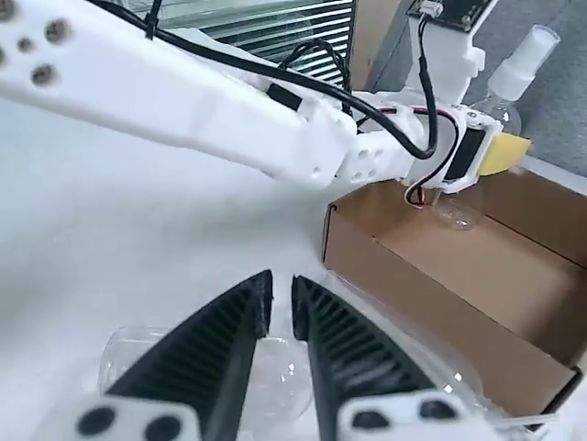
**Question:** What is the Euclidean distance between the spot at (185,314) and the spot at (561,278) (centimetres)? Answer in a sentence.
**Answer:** As the crow flies, the spot at (185,314) to the spot at (561,278) is 25.3cm.

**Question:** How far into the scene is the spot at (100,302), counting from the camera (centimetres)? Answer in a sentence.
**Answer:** In this image, the depth of the spot at (100,302) is roughly 25.3cm.

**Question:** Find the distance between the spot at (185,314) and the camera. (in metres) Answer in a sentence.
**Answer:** The spot at (185,314) has a depth from the camera of 0.251m.

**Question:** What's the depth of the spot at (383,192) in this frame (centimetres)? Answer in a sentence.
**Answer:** The estimated depth of the spot at (383,192) from the camera is 28.5cm.

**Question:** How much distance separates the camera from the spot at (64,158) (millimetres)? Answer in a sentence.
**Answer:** Looking through the camera, the spot at (64,158) is about 361mm away.

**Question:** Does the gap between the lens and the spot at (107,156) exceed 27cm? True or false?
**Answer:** True.

